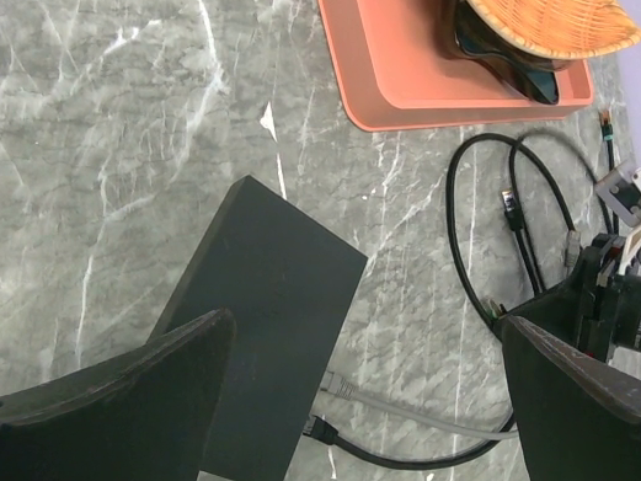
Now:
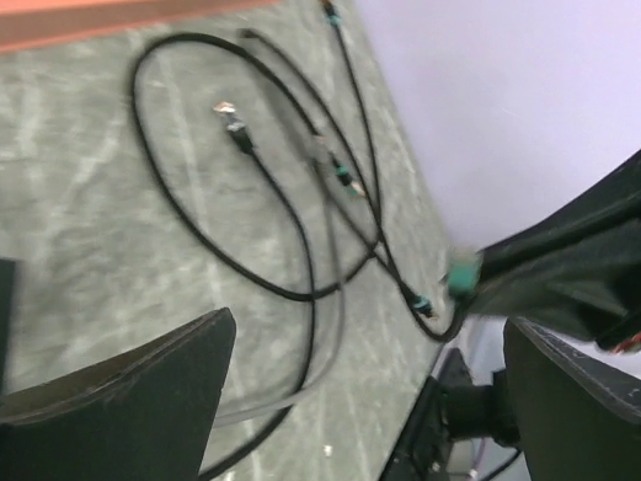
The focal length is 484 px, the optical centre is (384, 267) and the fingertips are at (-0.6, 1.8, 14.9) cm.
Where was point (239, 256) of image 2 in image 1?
[485, 305]
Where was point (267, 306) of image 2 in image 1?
[495, 355]
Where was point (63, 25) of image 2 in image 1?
[426, 118]
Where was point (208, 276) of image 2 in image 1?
[461, 313]
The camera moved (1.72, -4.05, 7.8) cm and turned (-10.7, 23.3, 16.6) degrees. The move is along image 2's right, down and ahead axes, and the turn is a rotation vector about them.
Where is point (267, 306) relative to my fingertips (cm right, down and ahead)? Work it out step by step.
Same point in image 1: (495, 355)
Lens distortion: small
With the camera's turn undone = (495, 355) rotated by (10.7, -23.3, -16.6) degrees = (304, 257)
Shift in y = 257 - 306 = -49 px
Pixels from centre = 257 - 267 = -10 px
Depth = (focal length × move down - pixels from centre × move ahead) / shift = (484 × (-4.05) - (-10) × 7.8) / (-49) = (-1960.2 - (-78)) / (-49) = -1882.2 / (-49) = 38.4 cm
Right of the camera = (x - centre x) × depth / focal length = (267 - 384) × 38.4 / 484 = -9.3 cm
Down from the camera = (y - centre y) × depth / focal length = (306 - 267) × 38.4 / 484 = 3.1 cm
Offset = (right, down, depth) - fingertips = (-9.3, 3.1, 38.4) - (-0.6, 1.8, 14.9) = (-8.7, 1.3, 23.5) cm
Between the fingers? no
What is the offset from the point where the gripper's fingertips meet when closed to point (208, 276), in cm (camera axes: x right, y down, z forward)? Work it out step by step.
Same point in image 1: (461, 313)
Lens distortion: small
With the camera's turn undone = (461, 313) rotated by (10.7, -23.3, -16.6) degrees = (260, 227)
Shift in x = 260 - 208 = 52 px
Pixels from centre = 260 - 384 = -124 px
Depth = (focal length × move right - pixels from centre × move ahead) / shift = (484 × 1.72 - (-124) × 7.8) / 52 = (832.48 - (-967.2)) / 52 = 1799.68 / 52 = 34.6 cm
Right of the camera = (x - centre x) × depth / focal length = (208 - 384) × 34.6 / 484 = -12.6 cm
Down from the camera = (y - centre y) × depth / focal length = (276 - 267) × 34.6 / 484 = 0.6 cm
Offset = (right, down, depth) - fingertips = (-12.6, 0.6, 34.6) - (-0.6, 1.8, 14.9) = (-12.0, -1.2, 19.7) cm
Between the fingers? no
